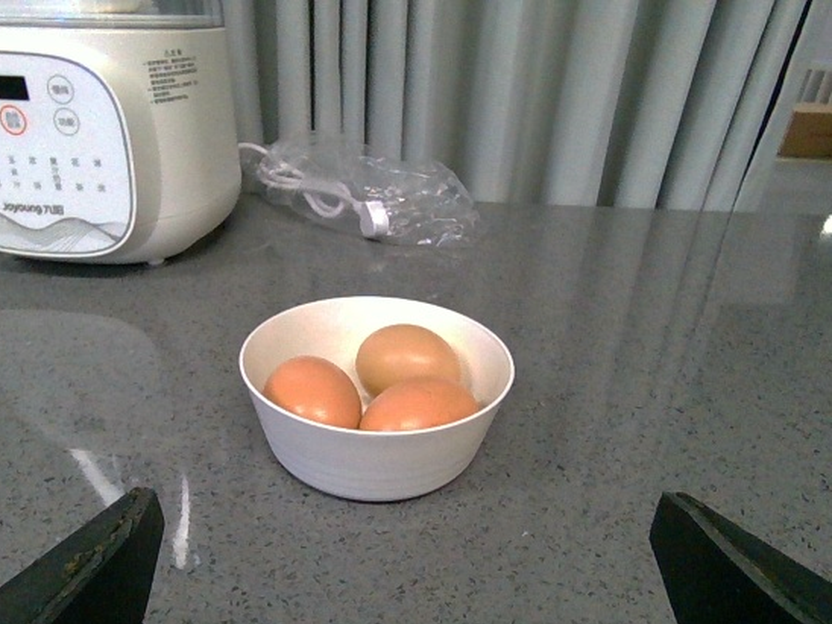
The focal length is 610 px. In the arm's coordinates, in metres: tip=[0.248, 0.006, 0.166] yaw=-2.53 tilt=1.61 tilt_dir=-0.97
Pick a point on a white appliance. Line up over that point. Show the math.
White appliance: pixel (75, 120)
Spot straight below the gripper: below the picture
Gap right in the picture ≈ -0.184 m
Gap up in the picture ≈ 0.343 m
Picture right, in the arm's axes = (cos(yaw), sin(yaw)) = (cos(-2.53), sin(-2.53)) = (-0.819, -0.574)
Picture up, in the arm's axes = (-sin(yaw), cos(yaw)) = (0.574, -0.819)
Move = gap right × picture right + gap up × picture up = -0.184 × (-0.819, -0.574) + 0.343 × (0.574, -0.819) = (0.348, -0.175) m
Target = tip + move = (0.248, 0.006) + (0.348, -0.175) = (0.596, -0.169) m
Distance to move = √(0.348² + (-0.175)²) = 0.390 m
Lined up already (within 0.02 m)? 0.390 ≥ 0.02, so no
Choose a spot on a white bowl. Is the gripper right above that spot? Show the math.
White bowl: pixel (351, 463)
Spot straight below the gripper: below the picture
Gap right in the picture ≈ -0.008 m
Gap up in the picture ≈ 0.113 m
Picture right, in the arm's axes = (cos(yaw), sin(yaw)) = (cos(-2.53), sin(-2.53)) = (-0.819, -0.574)
Picture up, in the arm's axes = (-sin(yaw), cos(yaw)) = (0.574, -0.819)
Move = gap right × picture right + gap up × picture up = -0.008 × (-0.819, -0.574) + 0.113 × (0.574, -0.819) = (0.071, -0.088) m
Target = tip + move = (0.248, 0.006) + (0.071, -0.088) = (0.319, -0.082) m
Distance to move = √(0.071² + (-0.088)²) = 0.113 m
Lined up (within 0.02 m)? 0.113 ≥ 0.02, so no
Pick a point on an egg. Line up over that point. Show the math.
Egg: pixel (307, 386)
Spot straight below the gripper: below the picture
Gap right in the picture ≈ -0.026 m
Gap up in the picture ≈ 0.146 m
Picture right, in the arm's axes = (cos(yaw), sin(yaw)) = (cos(-2.53), sin(-2.53)) = (-0.819, -0.574)
Picture up, in the arm's axes = (-sin(yaw), cos(yaw)) = (0.574, -0.819)
Move = gap right × picture right + gap up × picture up = -0.026 × (-0.819, -0.574) + 0.146 × (0.574, -0.819) = (0.105, -0.105) m
Target = tip + move = (0.248, 0.006) + (0.105, -0.105) = (0.353, -0.099) m
Distance to move = √(0.105² + (-0.105)²) = 0.148 m
Lined up already (within 0.02 m)? 0.148 ≥ 0.02, so no
